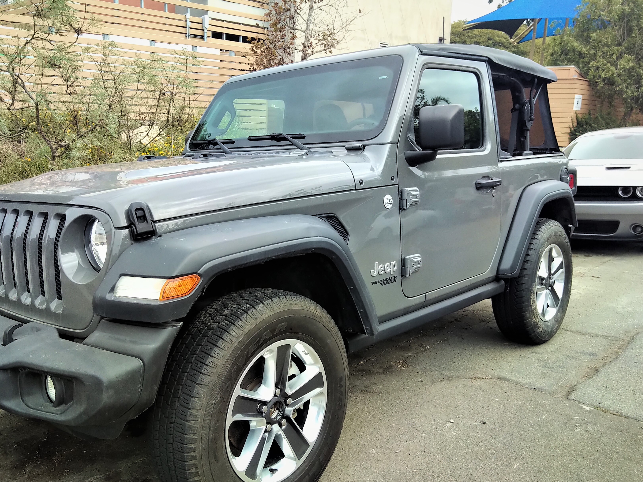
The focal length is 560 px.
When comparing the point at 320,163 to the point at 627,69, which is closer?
the point at 320,163

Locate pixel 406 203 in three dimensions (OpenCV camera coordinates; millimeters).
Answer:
(441, -195, 2950)

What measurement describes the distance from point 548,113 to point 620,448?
9.74ft

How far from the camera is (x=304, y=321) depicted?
2.28 m

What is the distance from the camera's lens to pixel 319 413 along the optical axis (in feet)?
7.97

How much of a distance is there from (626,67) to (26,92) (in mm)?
18326

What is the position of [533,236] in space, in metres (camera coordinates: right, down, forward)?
(1.49, -0.03, 4.02)

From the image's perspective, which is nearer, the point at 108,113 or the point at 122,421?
the point at 122,421

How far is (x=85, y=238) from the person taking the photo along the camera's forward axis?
6.85 ft

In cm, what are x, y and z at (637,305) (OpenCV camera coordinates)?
(290, 60, 530)

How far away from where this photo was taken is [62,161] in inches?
263

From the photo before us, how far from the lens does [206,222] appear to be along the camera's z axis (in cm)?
216

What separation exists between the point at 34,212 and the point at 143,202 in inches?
22.4

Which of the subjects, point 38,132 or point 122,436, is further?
point 38,132

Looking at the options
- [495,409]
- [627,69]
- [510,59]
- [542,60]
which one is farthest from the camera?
[542,60]

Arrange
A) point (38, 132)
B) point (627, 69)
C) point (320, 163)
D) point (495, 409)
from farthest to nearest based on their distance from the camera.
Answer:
1. point (627, 69)
2. point (38, 132)
3. point (495, 409)
4. point (320, 163)

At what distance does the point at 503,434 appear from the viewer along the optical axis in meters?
2.99

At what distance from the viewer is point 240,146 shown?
340 centimetres

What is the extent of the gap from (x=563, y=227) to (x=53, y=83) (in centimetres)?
635

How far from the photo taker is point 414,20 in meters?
17.0

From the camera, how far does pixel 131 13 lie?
406 inches

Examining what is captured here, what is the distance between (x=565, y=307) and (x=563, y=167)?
1.12 meters

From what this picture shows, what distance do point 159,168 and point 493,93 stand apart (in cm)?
235
